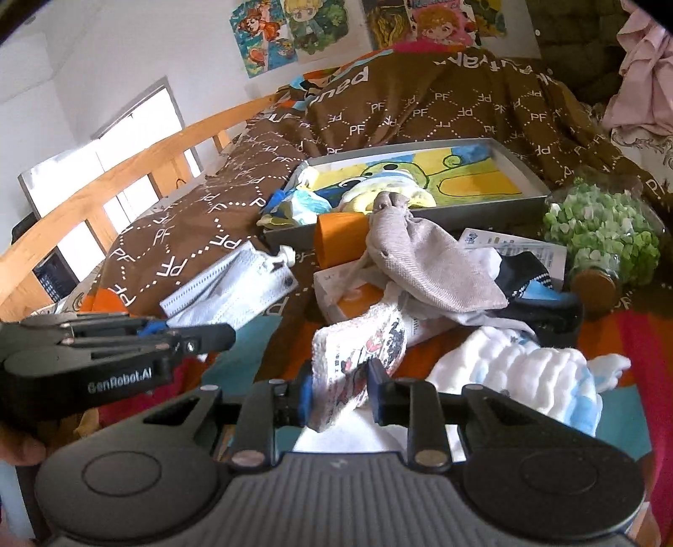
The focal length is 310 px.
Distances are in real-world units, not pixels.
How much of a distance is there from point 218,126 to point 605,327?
934mm

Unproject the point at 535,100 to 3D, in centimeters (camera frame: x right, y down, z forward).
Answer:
(39.6, -39.0, 45.1)

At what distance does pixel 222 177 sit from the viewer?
0.564 m

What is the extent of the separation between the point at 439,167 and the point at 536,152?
17.4cm

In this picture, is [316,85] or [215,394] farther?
[316,85]

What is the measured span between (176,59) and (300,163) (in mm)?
1314

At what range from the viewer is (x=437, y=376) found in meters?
0.178

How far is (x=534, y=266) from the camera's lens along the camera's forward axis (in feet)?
0.767

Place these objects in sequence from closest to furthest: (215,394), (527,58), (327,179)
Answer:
(215,394)
(327,179)
(527,58)

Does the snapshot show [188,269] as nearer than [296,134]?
Yes

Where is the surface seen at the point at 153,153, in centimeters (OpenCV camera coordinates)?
(-41.2, -30.6, 54.7)

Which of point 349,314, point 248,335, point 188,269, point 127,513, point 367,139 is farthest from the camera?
point 367,139

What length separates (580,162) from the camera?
0.357 meters

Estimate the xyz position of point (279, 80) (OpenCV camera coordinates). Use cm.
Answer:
(-26.5, -92.0, 111.1)

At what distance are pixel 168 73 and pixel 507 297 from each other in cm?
180.5

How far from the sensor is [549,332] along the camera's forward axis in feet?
0.614

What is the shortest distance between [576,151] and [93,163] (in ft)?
8.086

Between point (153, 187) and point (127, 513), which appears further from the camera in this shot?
point (153, 187)

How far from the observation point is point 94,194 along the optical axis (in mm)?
423

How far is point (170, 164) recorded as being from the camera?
1.973ft

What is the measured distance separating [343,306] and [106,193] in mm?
543

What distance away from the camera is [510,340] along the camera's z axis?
0.623ft

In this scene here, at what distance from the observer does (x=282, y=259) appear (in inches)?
8.59
